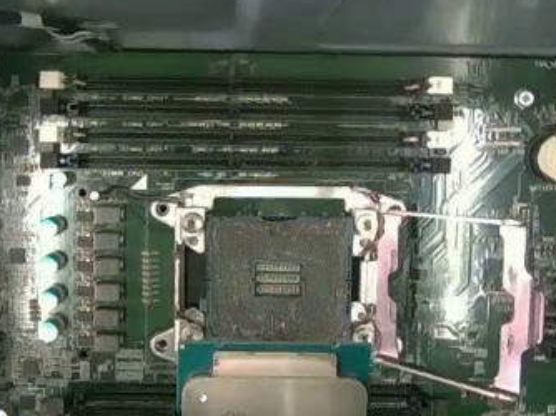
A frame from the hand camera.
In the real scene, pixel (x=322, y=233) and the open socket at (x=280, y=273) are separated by 2.4 centimeters, point to point.
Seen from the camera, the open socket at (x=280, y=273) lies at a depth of 27.3 centimeters.
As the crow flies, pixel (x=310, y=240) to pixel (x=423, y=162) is 5.5 centimeters.
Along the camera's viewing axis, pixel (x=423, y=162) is 26.6 centimeters out.
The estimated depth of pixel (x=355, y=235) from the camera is 27.4 centimeters.
